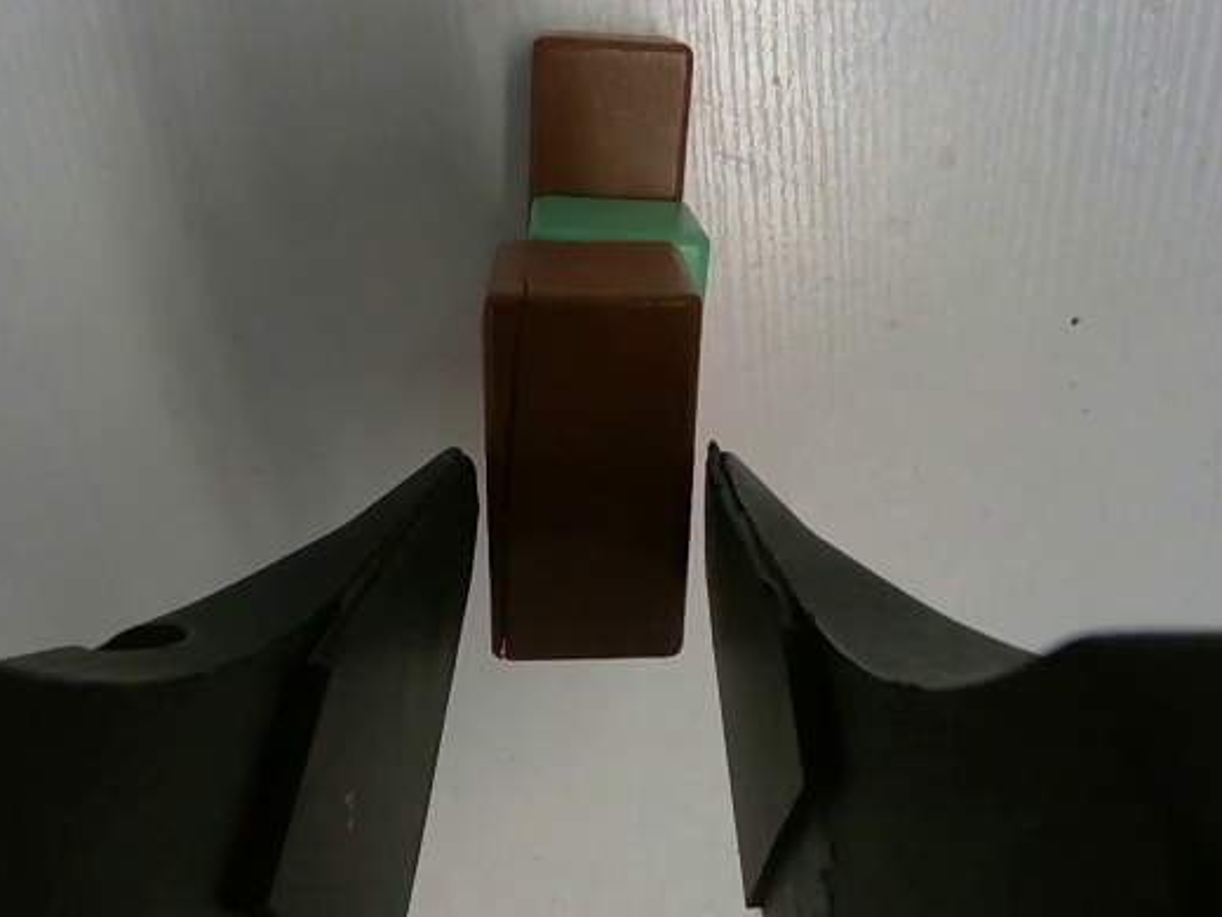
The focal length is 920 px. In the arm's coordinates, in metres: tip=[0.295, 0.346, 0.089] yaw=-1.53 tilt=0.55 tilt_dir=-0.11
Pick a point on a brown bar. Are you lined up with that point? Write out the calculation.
Brown bar: pixel (593, 459)
Where the gripper would land: (589, 469)
Gap right in the image ≈ 0.000 m
Gap up in the image ≈ 0.008 m
Image right, in the arm's axes = (cos(yaw), sin(yaw)) = (cos(-1.53), sin(-1.53)) = (0.041, -0.999)
Image up, in the arm's axes = (-sin(yaw), cos(yaw)) = (0.999, 0.041)
Move = gap right × image right + gap up × image up = 0.000 × (0.041, -0.999) + 0.008 × (0.999, 0.041) = (0.008, 0.000) m
New position = tip + move = (0.295, 0.346) + (0.008, 0.000) = (0.303, 0.346) m
Distance to move = √(0.008² + 0.000²) = 0.008 m
Lined up (within 0.02 m)? 0.008 < 0.02, so yes
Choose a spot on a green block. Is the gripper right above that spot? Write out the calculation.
Green block: pixel (614, 222)
Where the gripper would land: (589, 469)
Gap right in the image ≈ 0.006 m
Gap up in the image ≈ 0.035 m
Image right, in the arm's axes = (cos(yaw), sin(yaw)) = (cos(-1.53), sin(-1.53)) = (0.041, -0.999)
Image up, in the arm's axes = (-sin(yaw), cos(yaw)) = (0.999, 0.041)
Move = gap right × image right + gap up × image up = 0.006 × (0.041, -0.999) + 0.035 × (0.999, 0.041) = (0.035, -0.005) m
New position = tip + move = (0.295, 0.346) + (0.035, -0.005) = (0.330, 0.341) m
Distance to move = √(0.035² + (-0.005)²) = 0.035 m
Lined up (within 0.02 m)? 0.035 ≥ 0.02, so no
